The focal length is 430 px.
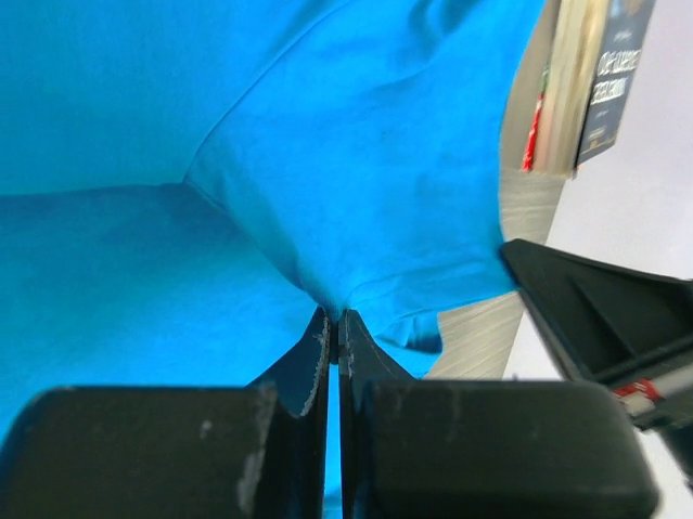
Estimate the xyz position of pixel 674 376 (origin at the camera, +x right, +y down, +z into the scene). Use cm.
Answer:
(13.1, 4.7, 16.8)

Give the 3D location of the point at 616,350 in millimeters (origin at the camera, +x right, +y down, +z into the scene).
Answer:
(123, 42, 192)

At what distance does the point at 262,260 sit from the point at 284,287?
0.064 ft

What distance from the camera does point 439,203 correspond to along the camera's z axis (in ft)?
0.70

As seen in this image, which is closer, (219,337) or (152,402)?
(152,402)

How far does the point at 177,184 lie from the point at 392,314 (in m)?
0.12

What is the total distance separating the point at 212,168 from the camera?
140 millimetres

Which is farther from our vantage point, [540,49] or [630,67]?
[630,67]

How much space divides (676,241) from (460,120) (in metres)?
0.35

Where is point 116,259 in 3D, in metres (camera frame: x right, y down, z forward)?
(-0.074, 0.000, 0.136)

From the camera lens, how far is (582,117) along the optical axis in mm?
266

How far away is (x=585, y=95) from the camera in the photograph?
261 millimetres

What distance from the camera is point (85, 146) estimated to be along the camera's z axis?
0.12 meters

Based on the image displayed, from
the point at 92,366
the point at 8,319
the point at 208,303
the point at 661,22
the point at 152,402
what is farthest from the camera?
the point at 661,22

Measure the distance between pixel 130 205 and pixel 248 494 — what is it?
125 millimetres

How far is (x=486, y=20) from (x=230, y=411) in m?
0.21

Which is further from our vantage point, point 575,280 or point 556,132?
point 556,132

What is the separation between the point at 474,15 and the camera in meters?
0.18

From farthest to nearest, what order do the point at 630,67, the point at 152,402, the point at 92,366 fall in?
the point at 630,67 → the point at 92,366 → the point at 152,402

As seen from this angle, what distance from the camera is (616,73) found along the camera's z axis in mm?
302

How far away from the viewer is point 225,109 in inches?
5.38

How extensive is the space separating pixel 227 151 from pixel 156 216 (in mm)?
32

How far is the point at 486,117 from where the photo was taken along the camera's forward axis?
0.21m
